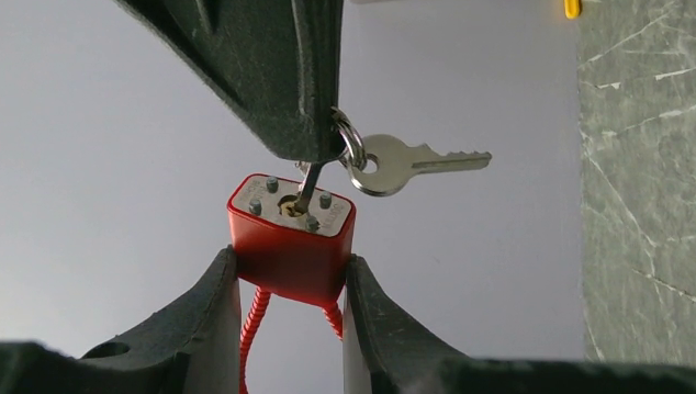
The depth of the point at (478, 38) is 678 millimeters.
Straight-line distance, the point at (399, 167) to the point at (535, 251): 665 millimeters.
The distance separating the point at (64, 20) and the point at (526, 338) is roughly 805 millimeters.
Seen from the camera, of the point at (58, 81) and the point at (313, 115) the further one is the point at (58, 81).
